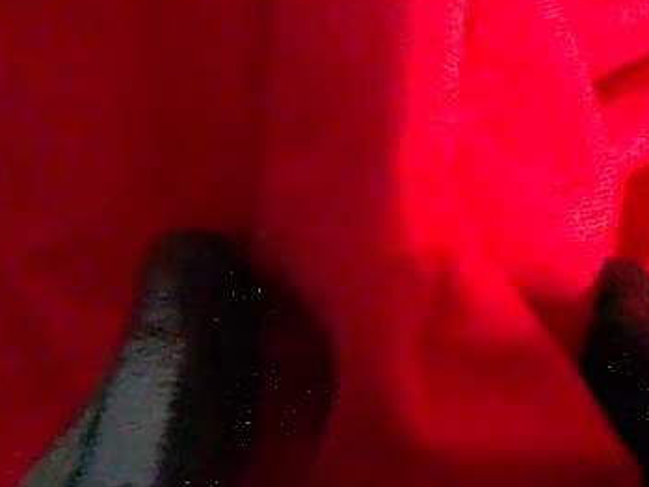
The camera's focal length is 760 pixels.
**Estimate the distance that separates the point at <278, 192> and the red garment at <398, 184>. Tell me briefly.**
approx 0.6 inches

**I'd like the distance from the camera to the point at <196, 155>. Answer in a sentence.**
It's 3.7 inches away.

